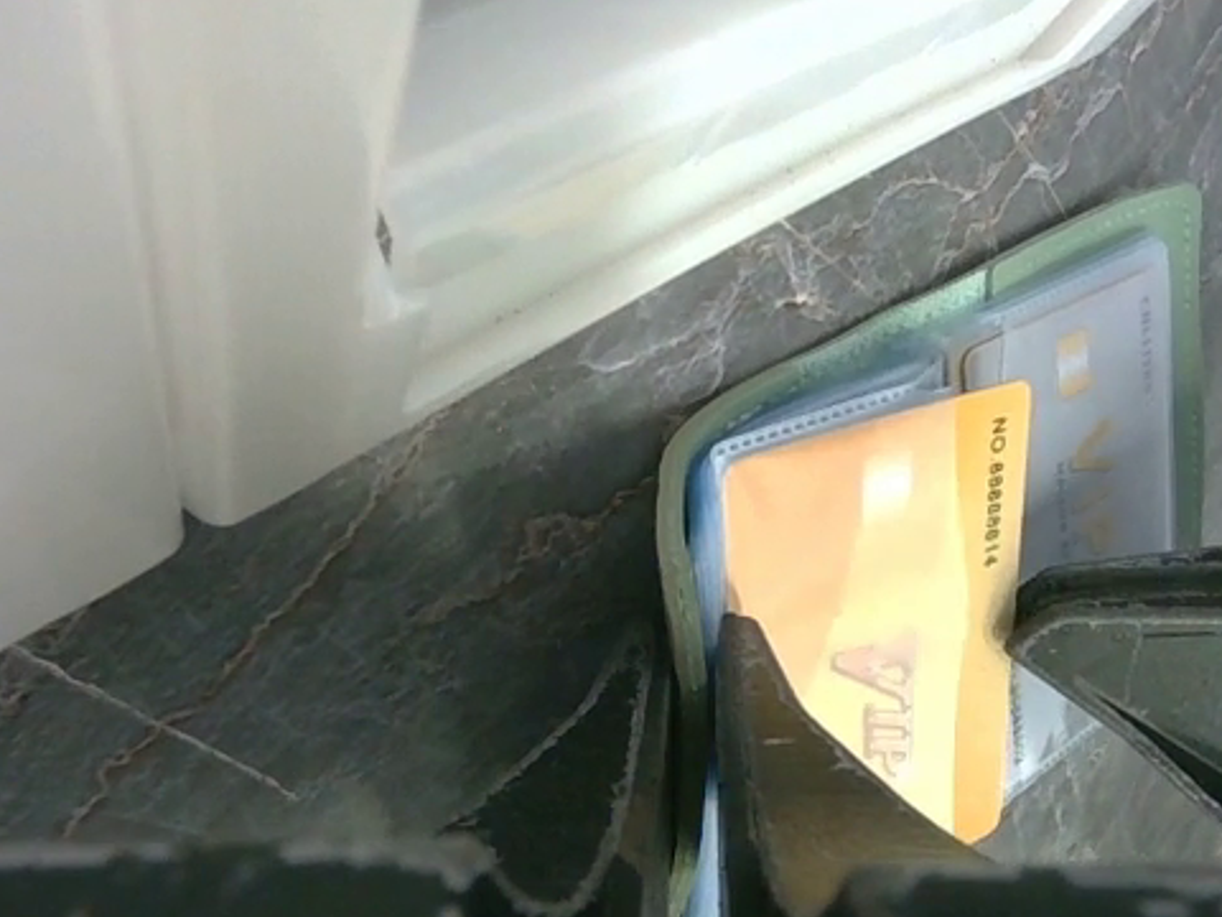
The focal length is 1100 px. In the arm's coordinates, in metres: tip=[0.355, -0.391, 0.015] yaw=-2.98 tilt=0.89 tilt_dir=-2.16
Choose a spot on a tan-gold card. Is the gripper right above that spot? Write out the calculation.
Tan-gold card: pixel (866, 510)
Going straight down, the gripper lands at: (663, 622)
Gap right in the picture ≈ 0.029 m
Gap up in the picture ≈ 0.014 m
Picture right, in the arm's axes = (cos(yaw), sin(yaw)) = (cos(-2.98), sin(-2.98)) = (-0.987, -0.161)
Picture up, in the arm's axes = (-sin(yaw), cos(yaw)) = (0.161, -0.987)
Move = gap right × picture right + gap up × picture up = 0.029 × (-0.987, -0.161) + 0.014 × (0.161, -0.987) = (-0.026, -0.018) m
New position = tip + move = (0.355, -0.391) + (-0.026, -0.018) = (0.329, -0.409) m
Distance to move = √((-0.026)² + (-0.018)²) = 0.032 m
Lined up (within 0.02 m)? 0.032 ≥ 0.02, so no
